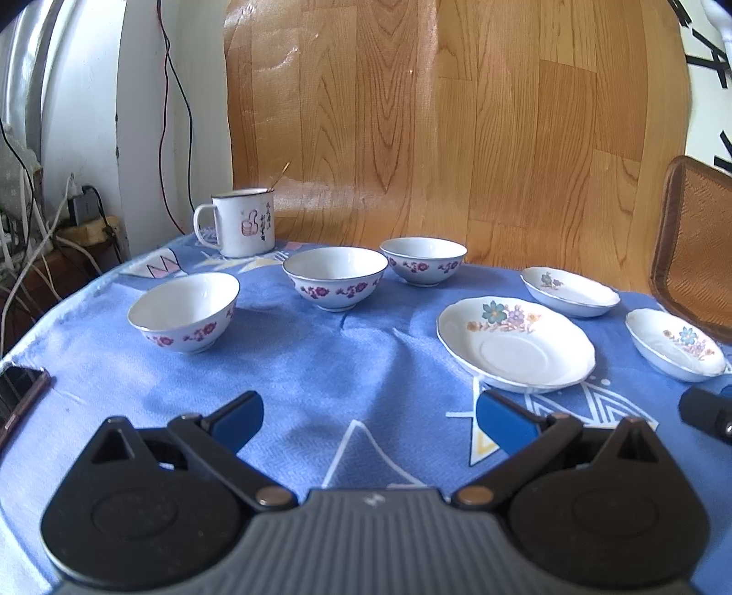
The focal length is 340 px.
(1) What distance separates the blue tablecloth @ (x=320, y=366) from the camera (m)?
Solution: 0.217
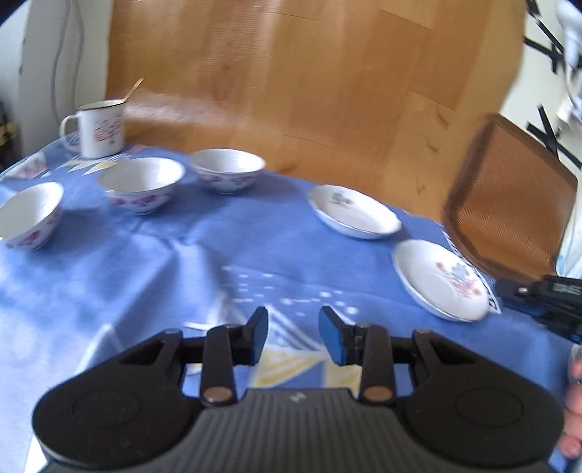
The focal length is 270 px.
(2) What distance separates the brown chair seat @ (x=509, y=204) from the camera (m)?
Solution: 0.399
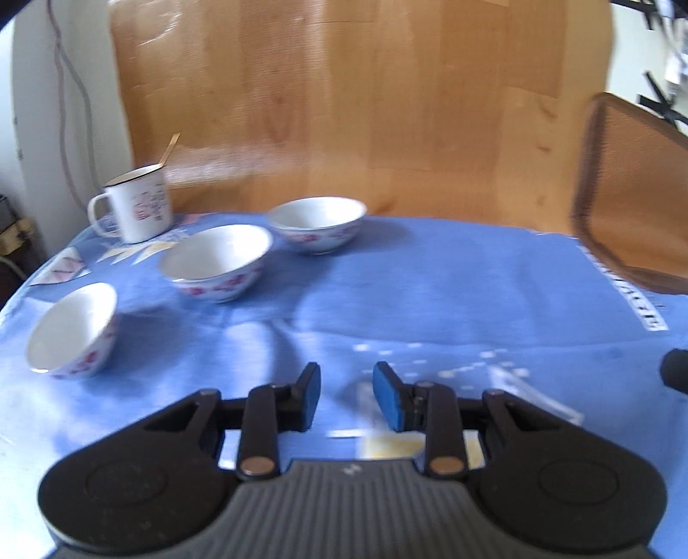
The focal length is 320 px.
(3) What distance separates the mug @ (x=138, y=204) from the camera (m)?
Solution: 0.318
